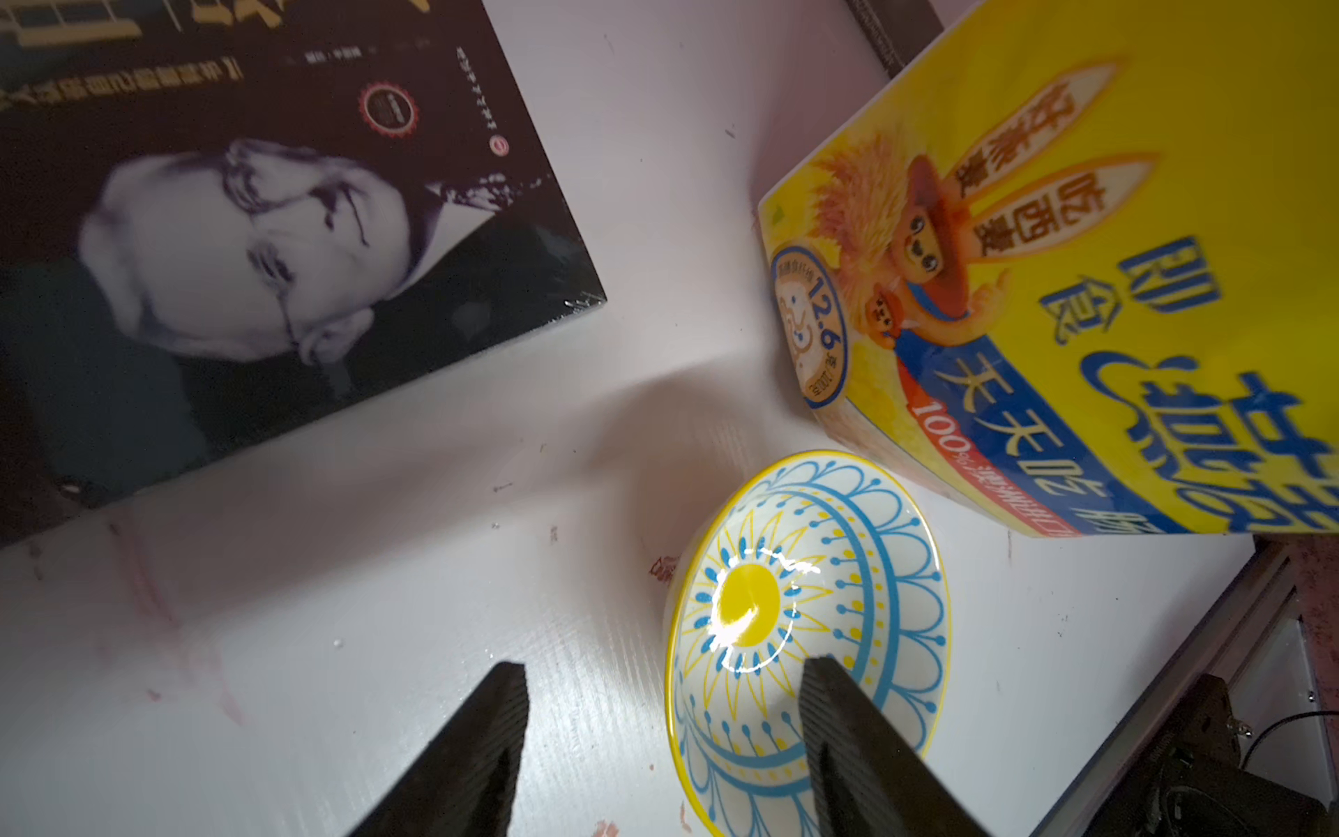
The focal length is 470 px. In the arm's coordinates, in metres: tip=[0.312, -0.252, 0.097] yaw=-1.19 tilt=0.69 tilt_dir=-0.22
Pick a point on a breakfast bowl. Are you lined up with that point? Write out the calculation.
Breakfast bowl: pixel (811, 573)
Spot straight below the gripper: (566, 581)
Gap right in the picture ≈ 0.105 m
Gap up in the picture ≈ -0.005 m
Picture right, in the arm's axes = (cos(yaw), sin(yaw)) = (cos(-1.19), sin(-1.19)) = (0.372, -0.928)
Picture up, in the arm's axes = (-sin(yaw), cos(yaw)) = (0.928, 0.372)
Move = gap right * picture right + gap up * picture up = 0.105 * (0.372, -0.928) + (-0.005) * (0.928, 0.372) = (0.034, -0.099) m
New position = tip + move = (0.312, -0.252) + (0.034, -0.099) = (0.346, -0.351) m
Distance to move = sqrt(0.034^2 + (-0.099)^2) = 0.105 m
Lined up (within 0.02 m)? 0.105 >= 0.02, so no
